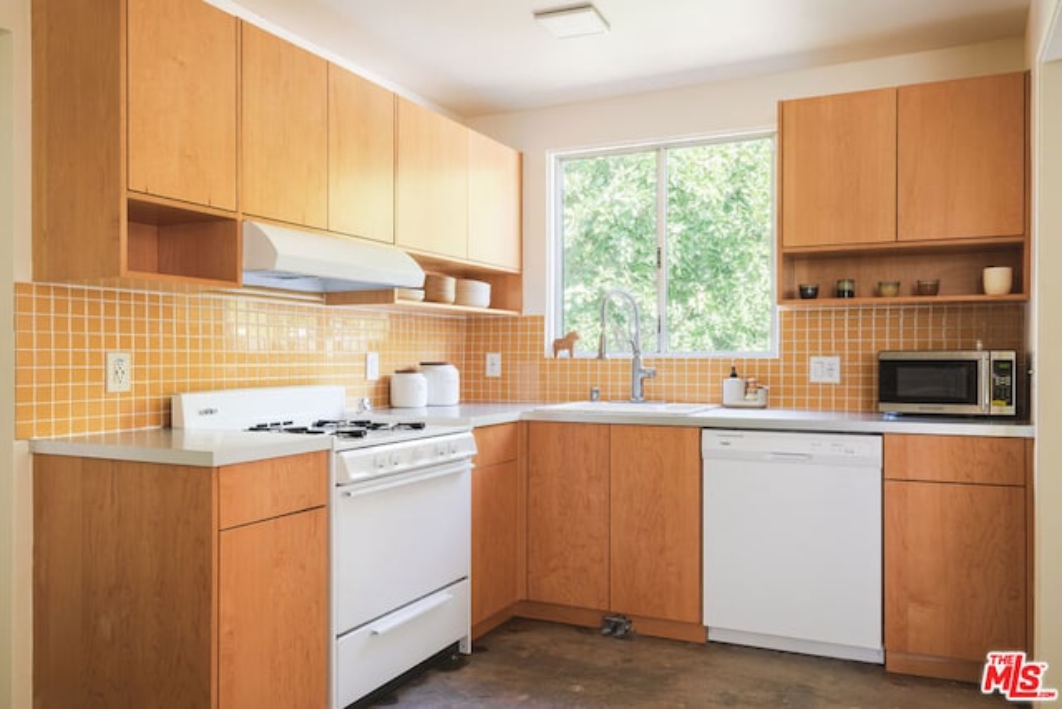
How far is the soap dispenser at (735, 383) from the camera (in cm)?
368.8
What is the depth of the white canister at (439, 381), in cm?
389.3
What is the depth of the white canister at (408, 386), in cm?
370.5
